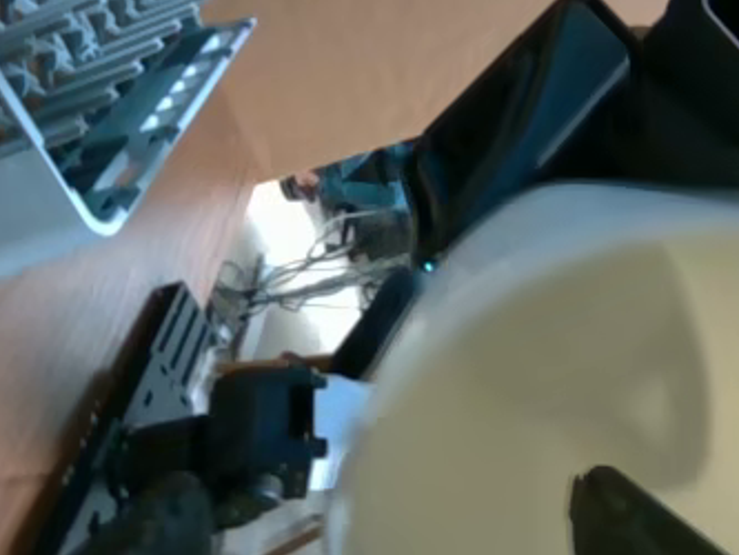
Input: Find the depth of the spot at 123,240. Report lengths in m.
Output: approx. 0.627 m
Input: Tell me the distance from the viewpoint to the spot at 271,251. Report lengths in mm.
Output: approx. 3359 mm
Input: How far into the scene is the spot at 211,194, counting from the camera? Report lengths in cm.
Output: approx. 82.5 cm
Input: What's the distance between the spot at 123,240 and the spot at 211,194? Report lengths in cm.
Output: approx. 21.0 cm
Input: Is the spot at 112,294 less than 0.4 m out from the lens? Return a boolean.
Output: false
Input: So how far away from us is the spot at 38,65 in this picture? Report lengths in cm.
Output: approx. 55.1 cm
